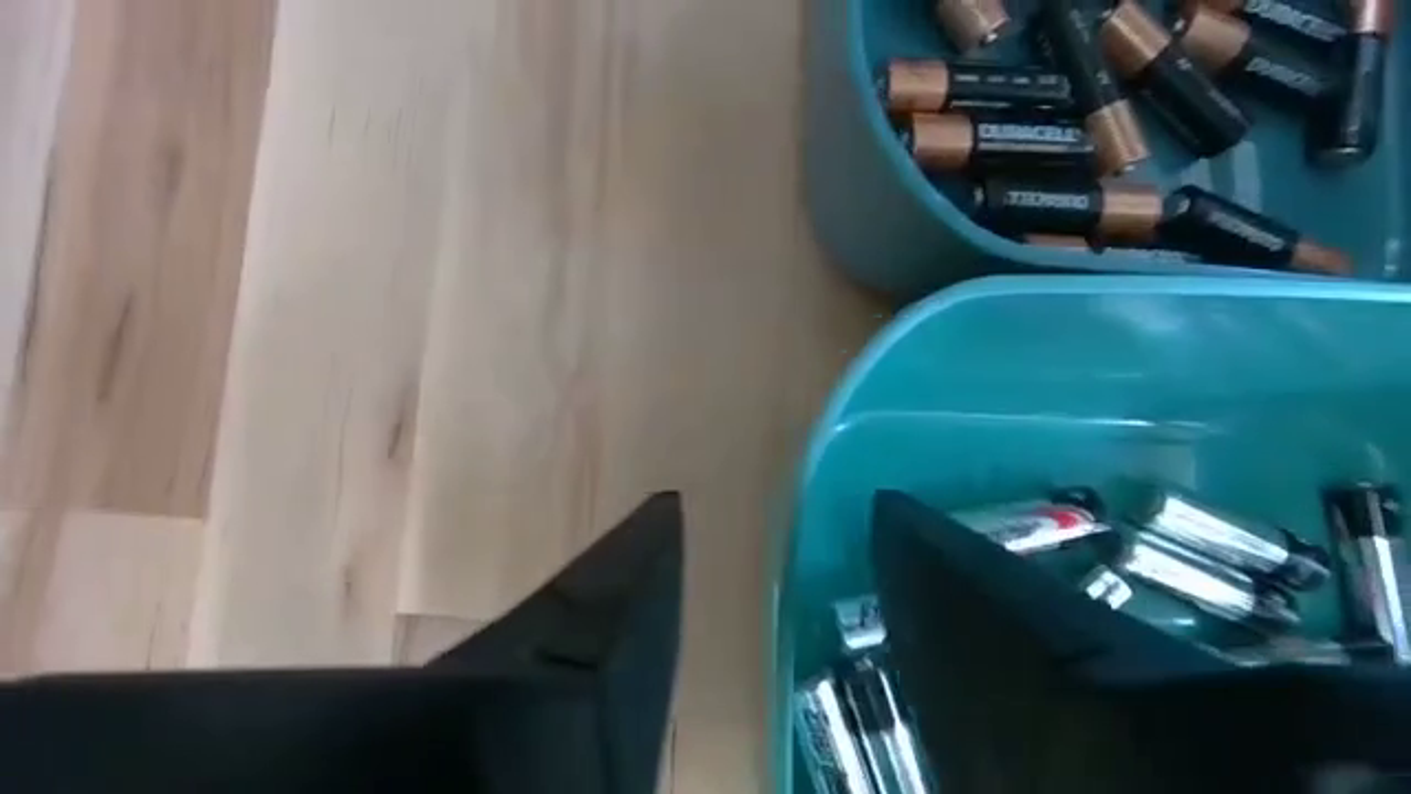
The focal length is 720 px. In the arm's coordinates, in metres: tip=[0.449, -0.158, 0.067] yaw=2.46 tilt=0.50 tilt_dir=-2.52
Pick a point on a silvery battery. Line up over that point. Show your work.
Silvery battery: pixel (1158, 561)
Going straight down, the gripper lands at: (721, 504)
Gap right in the picture ~ 0.111 m
Gap up in the picture ~ -0.014 m
Picture right, in the arm's axes = (cos(yaw), sin(yaw)) = (cos(2.46), sin(2.46)) = (-0.777, 0.630)
Picture up, in the arm's axes = (-sin(yaw), cos(yaw)) = (-0.630, -0.777)
Move = gap right * picture right + gap up * picture up = 0.111 * (-0.777, 0.630) + (-0.014) * (-0.630, -0.777) = (-0.077, 0.081) m
Goal = tip + move = (0.449, -0.158) + (-0.077, 0.081) = (0.372, -0.077) m
Length of the move = sqrt((-0.077)**2 + 0.081**2) = 0.112 m
Lined up to begin with (within 0.02 m)? 0.112 >= 0.02, so no
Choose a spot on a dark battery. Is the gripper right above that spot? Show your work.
Dark battery: pixel (1218, 230)
Going straight down, the gripper lands at: (721, 504)
Gap right in the picture ~ 0.124 m
Gap up in the picture ~ 0.069 m
Picture right, in the arm's axes = (cos(yaw), sin(yaw)) = (cos(2.46), sin(2.46)) = (-0.777, 0.630)
Picture up, in the arm's axes = (-sin(yaw), cos(yaw)) = (-0.630, -0.777)
Move = gap right * picture right + gap up * picture up = 0.124 * (-0.777, 0.630) + 0.069 * (-0.630, -0.777) = (-0.140, 0.025) m
Goal = tip + move = (0.449, -0.158) + (-0.140, 0.025) = (0.309, -0.133) m
Length of the move = sqrt((-0.140)**2 + 0.025**2) = 0.142 m
Lined up (within 0.02 m)? 0.142 >= 0.02, so no
